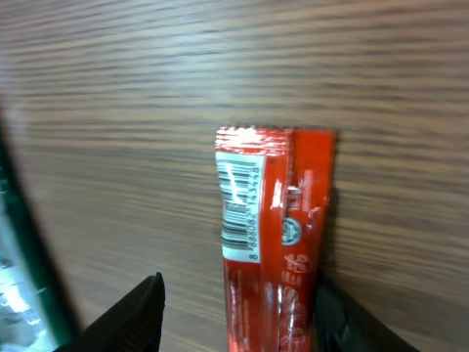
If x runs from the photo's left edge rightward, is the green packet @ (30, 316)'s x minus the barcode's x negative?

yes

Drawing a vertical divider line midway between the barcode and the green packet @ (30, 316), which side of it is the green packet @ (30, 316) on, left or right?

left

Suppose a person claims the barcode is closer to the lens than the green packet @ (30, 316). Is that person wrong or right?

right

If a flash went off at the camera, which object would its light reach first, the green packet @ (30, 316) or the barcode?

the barcode

